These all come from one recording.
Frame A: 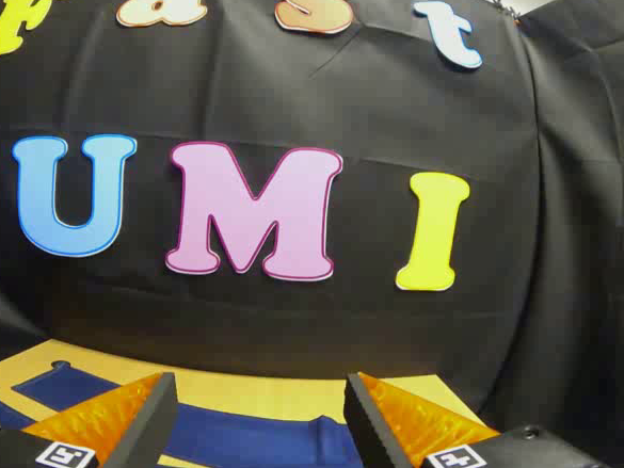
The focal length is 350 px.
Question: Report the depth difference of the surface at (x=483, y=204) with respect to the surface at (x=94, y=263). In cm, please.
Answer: 17.2 centimeters.

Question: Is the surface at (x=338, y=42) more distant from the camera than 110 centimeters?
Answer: No.

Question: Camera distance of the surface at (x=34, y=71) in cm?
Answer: 54.7 centimeters.

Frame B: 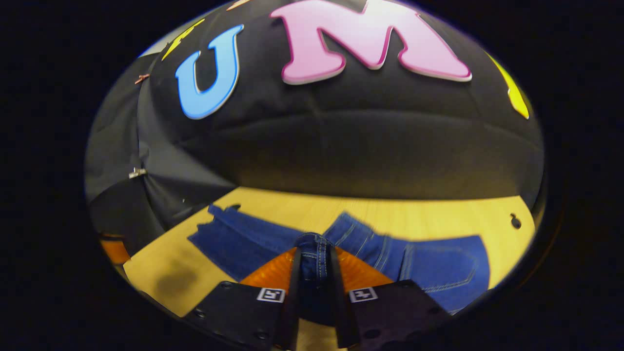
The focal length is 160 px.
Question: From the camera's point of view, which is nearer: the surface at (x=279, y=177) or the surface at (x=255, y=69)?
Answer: The surface at (x=255, y=69).

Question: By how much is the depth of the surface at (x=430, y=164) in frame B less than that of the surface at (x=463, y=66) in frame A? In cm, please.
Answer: 53.1 centimeters.

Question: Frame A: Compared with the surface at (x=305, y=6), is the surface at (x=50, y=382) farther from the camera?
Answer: No.

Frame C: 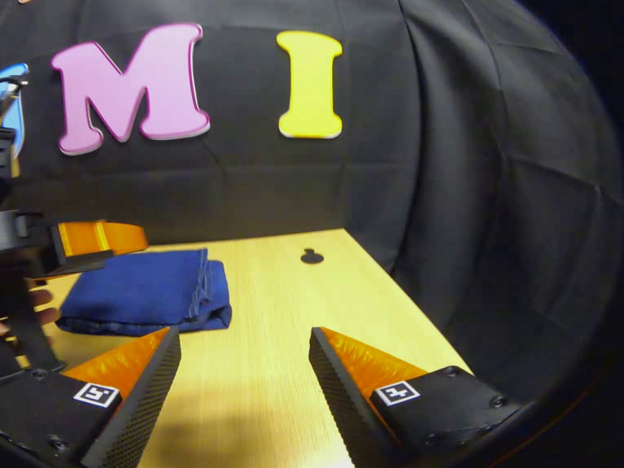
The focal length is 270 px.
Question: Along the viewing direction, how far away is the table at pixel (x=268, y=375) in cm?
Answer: 30.7 centimeters.

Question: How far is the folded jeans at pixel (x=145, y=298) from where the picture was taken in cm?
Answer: 38.6 centimeters.

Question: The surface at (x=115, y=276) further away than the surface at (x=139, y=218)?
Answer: No.

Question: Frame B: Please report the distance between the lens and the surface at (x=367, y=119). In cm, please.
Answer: 26.0 centimeters.

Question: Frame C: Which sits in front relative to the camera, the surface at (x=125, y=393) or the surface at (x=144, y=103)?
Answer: The surface at (x=125, y=393).

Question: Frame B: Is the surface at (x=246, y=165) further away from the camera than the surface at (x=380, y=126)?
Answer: Yes.

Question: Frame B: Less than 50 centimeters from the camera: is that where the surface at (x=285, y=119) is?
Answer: Yes.

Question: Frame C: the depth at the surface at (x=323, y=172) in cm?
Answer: 62.5 centimeters.

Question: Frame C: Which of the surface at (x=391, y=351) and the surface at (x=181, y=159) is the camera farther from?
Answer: The surface at (x=181, y=159).

